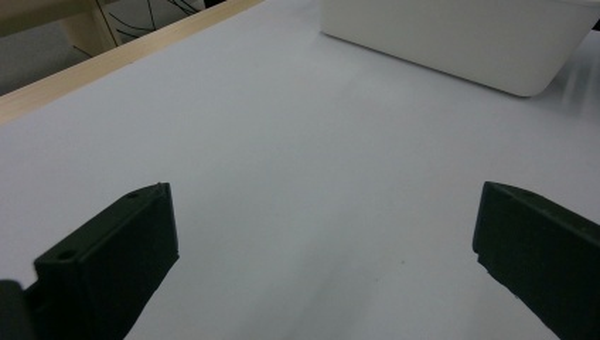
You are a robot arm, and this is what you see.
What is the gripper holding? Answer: The gripper isn't holding anything.
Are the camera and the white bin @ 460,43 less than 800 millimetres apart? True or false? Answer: True.
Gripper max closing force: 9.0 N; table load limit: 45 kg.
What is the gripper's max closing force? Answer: 9.0 N
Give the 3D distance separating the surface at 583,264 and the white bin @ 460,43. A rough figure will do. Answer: Approximately 299 millimetres.
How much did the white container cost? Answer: Can't tell from the photo.
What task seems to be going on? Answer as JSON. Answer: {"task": "unclear", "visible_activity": "open gripper over a mostly empty white table"}
